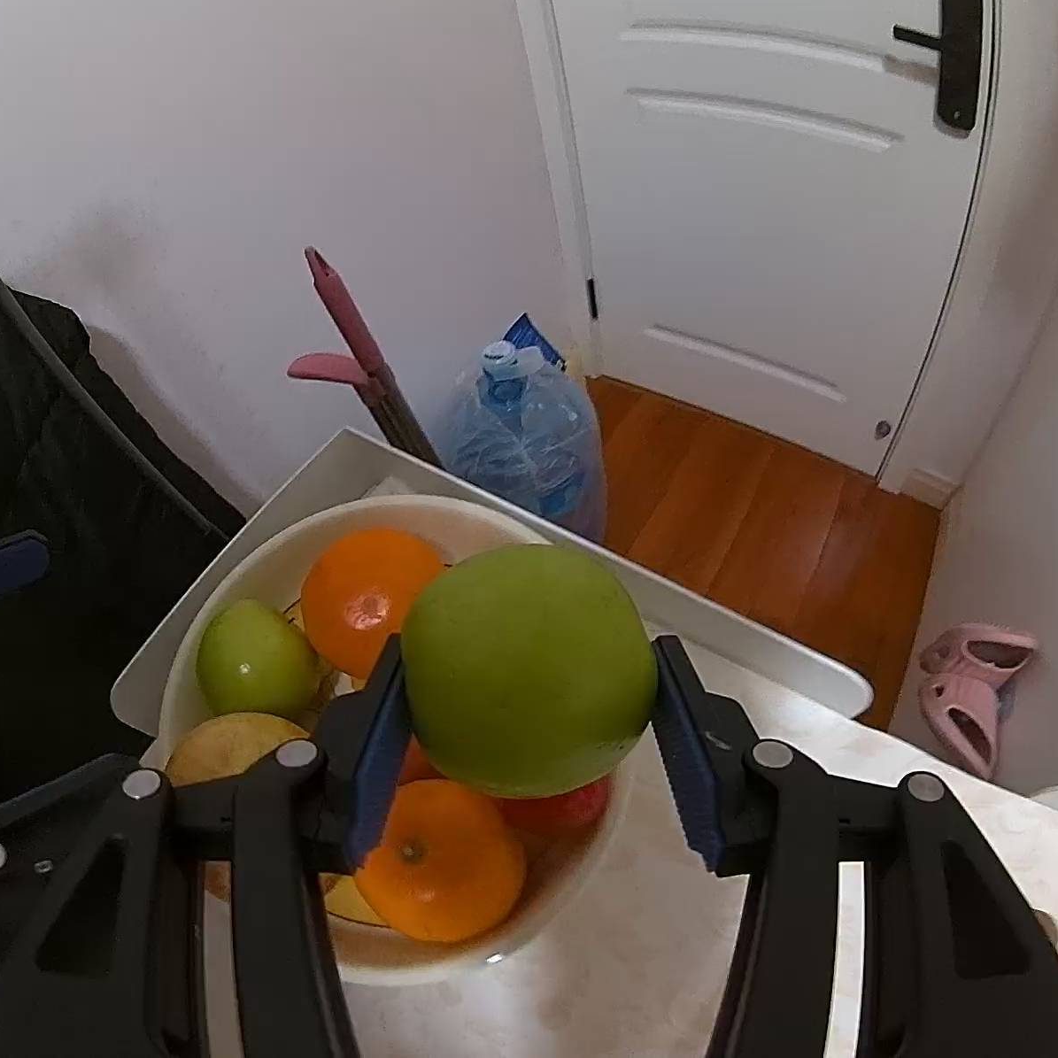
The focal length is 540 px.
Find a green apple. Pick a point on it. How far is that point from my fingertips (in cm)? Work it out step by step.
Where the fingertips would meet: pixel (534, 662), depth: about 12.9 cm
Green apple: pixel (529, 664), depth: about 9.4 cm
Forward = object depth - fingertip depth = 9.4 - 12.9 = -3.5 cm
Right of the fingertips: about -0.1 cm
Down from the fingertips: about -1.0 cm
Total distance = sqrt(forward^2 + right^2 + down^2) = sqrt((-3.5)^2 + (-0.1)^2 + (-1.0)^2) = 3.6 cm
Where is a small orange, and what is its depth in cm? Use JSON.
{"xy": [362, 584], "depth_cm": 19.0}
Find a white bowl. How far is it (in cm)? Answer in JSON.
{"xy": [373, 955], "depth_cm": 13.3}
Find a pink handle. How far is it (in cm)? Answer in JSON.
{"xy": [333, 292], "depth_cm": 35.1}
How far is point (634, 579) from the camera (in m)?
0.199
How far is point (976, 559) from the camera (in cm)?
69.3
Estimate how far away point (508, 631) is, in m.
0.097
